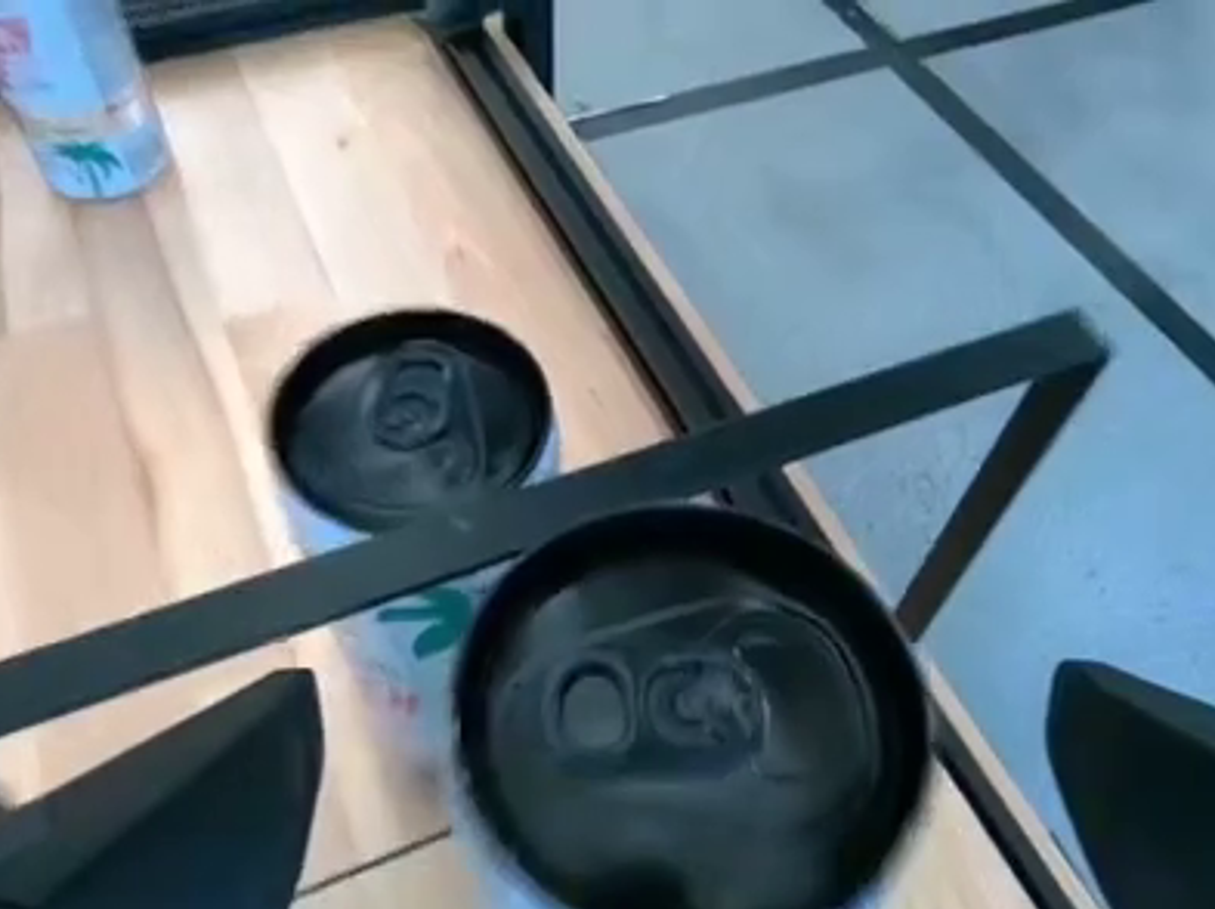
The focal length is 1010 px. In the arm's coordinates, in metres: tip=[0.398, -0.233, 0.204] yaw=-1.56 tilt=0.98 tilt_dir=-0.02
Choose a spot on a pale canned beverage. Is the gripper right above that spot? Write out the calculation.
Pale canned beverage: at (690, 700)
Where the gripper would land: (675, 735)
Offset right in the image ≈ 0.002 m
Offset up in the image ≈ 0.005 m
Image right, in the arm's axes = (cos(yaw), sin(yaw)) = (cos(-1.56), sin(-1.56)) = (0.011, -1.000)
Image up, in the arm's axes = (-sin(yaw), cos(yaw)) = (1.000, 0.011)
Move = offset right * image right + offset up * image up = 0.002 * (0.011, -1.000) + 0.005 * (1.000, 0.011) = (0.005, -0.002) m
Target = tip + move = (0.398, -0.233) + (0.005, -0.002) = (0.403, -0.235) m
Length of the move = sqrt(0.005^2 + (-0.002)^2) = 0.005 m
Lined up (within 0.02 m)? 0.005 < 0.02, so yes
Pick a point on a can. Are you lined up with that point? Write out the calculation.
Can: at (60, 51)
Where the gripper would land: (675, 735)
Offset right in the image ≈ -0.209 m
Offset up in the image ≈ 0.339 m
Image right, in the arm's axes = (cos(yaw), sin(yaw)) = (cos(-1.56), sin(-1.56)) = (0.011, -1.000)
Image up, in the arm's axes = (-sin(yaw), cos(yaw)) = (1.000, 0.011)
Move = offset right * image right + offset up * image up = -0.209 * (0.011, -1.000) + 0.339 * (1.000, 0.011) = (0.337, 0.213) m
Target = tip + move = (0.398, -0.233) + (0.337, 0.213) = (0.735, -0.020) m
Length of the move = sqrt(0.337^2 + 0.213^2) = 0.399 m
Lined up (within 0.02 m)? 0.399 >= 0.02, so no
